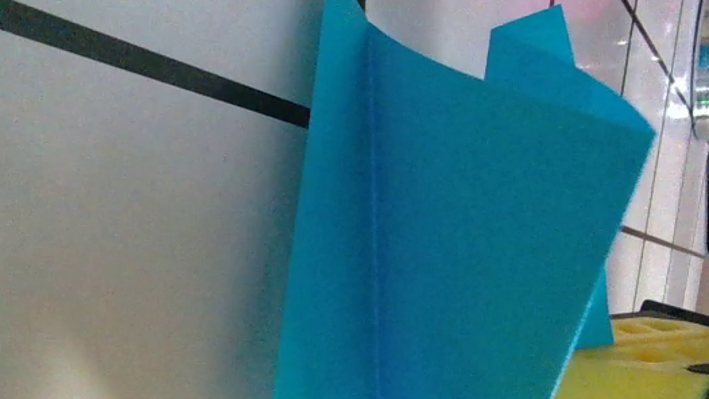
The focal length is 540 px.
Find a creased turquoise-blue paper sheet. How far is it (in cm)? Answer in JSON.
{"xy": [460, 209], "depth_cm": 8.7}
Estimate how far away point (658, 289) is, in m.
0.394
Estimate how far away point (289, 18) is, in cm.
9.8
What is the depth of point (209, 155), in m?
0.089
